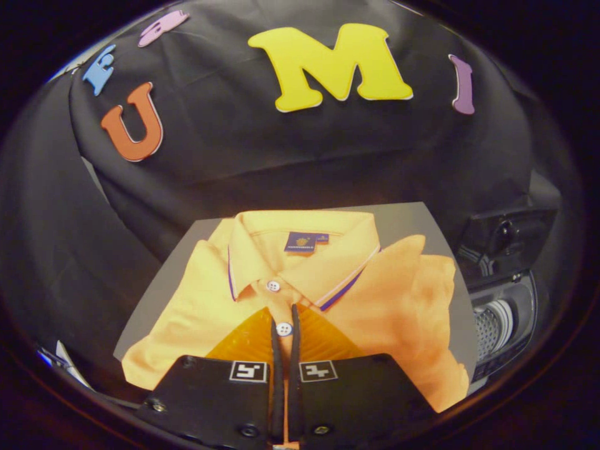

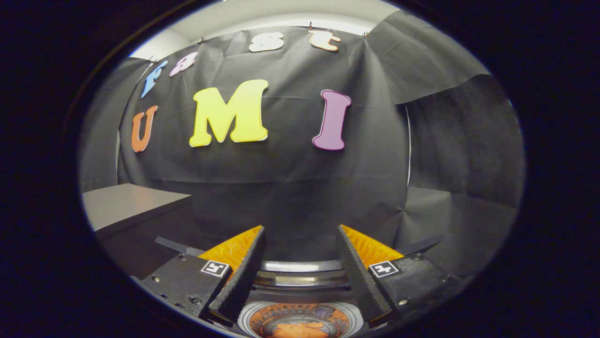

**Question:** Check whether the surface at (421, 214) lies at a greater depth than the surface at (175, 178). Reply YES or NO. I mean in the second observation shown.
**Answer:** NO

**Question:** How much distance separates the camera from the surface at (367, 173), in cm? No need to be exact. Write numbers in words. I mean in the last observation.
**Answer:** fifty-nine centimetres

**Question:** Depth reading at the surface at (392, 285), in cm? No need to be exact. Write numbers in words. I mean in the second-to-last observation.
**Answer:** fourteen centimetres

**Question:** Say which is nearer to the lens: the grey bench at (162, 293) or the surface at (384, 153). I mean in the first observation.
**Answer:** the grey bench at (162, 293)

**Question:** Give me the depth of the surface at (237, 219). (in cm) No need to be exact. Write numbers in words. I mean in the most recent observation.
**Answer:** fifty-nine centimetres

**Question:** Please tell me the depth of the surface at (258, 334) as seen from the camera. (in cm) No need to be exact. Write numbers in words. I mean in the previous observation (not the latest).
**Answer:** ten centimetres

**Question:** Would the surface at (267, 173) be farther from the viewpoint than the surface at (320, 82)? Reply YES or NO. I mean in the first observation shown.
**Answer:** YES

